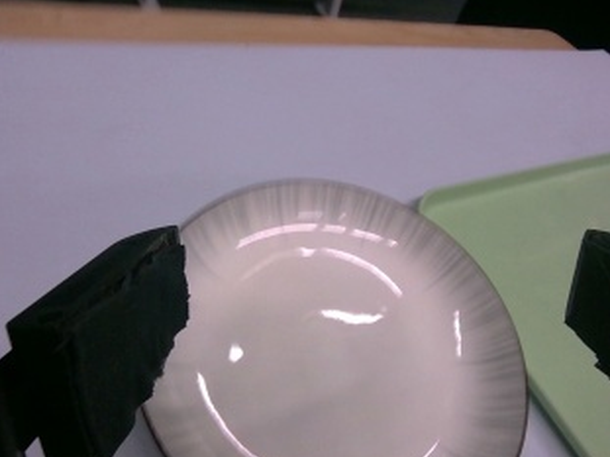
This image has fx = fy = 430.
Which lies at a shorter distance from the camera: point x=295, y=226 or point x=189, y=116?

point x=295, y=226

Distance, point x=295, y=226 to point x=375, y=220? In mm, please. Digits only.

47

Which lies at a shorter distance from the camera: point x=510, y=375 or point x=516, y=173?

point x=510, y=375

